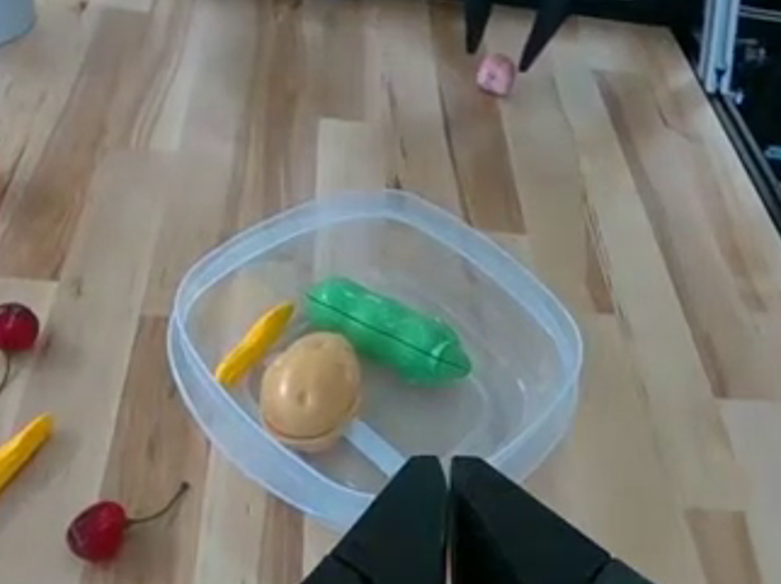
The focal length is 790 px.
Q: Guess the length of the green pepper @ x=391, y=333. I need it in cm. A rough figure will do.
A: approx. 9 cm
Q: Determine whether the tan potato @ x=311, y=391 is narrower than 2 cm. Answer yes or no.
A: no
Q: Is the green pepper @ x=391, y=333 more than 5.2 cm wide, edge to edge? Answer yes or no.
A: no
